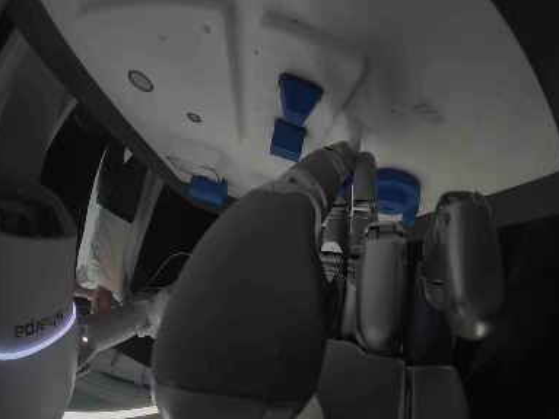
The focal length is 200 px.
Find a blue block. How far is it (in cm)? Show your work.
Location: (298, 97)
Endpoints: (287, 120), (303, 81)
Size in the image = √((303 - 287)² + (120 - 81)²) = 42 px
True size ≈ 2.0 cm
Depth = focal length × true size / size in the image = 200 × 2.0 / 42 = 9.5 cm
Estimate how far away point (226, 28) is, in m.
0.075
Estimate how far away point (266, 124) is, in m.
0.139
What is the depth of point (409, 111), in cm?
10.4
